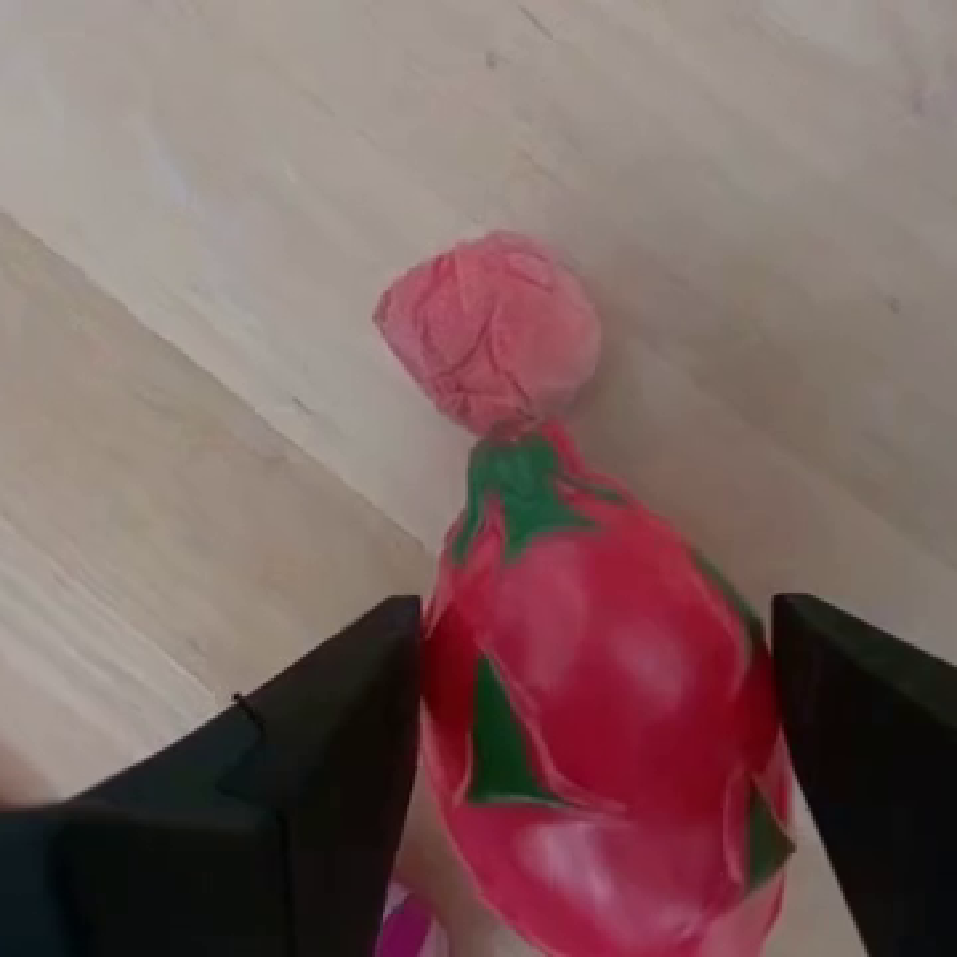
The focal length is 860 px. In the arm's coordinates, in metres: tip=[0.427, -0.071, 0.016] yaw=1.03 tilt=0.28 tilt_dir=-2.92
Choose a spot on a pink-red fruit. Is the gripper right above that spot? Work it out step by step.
Pink-red fruit: at (596, 711)
Going straight down, the gripper lands at: (597, 630)
Error right in the picture ≈ 0.003 m
Error up in the picture ≈ -0.001 m
Picture right, in the arm's axes = (cos(yaw), sin(yaw)) = (cos(1.03), sin(1.03)) = (0.515, 0.857)
Picture up, in the arm's axes = (-sin(yaw), cos(yaw)) = (-0.857, 0.515)
Move = error right × picture right + error up × picture up = 0.003 × (0.515, 0.857) + (-0.001) × (-0.857, 0.515) = (0.002, 0.002) m
New position = tip + move = (0.427, -0.071) + (0.002, 0.002) = (0.429, -0.069) m
Distance to move = √(0.002² + 0.002²) = 0.003 m
Lined up (within 0.02 m)? 0.003 < 0.02, so yes
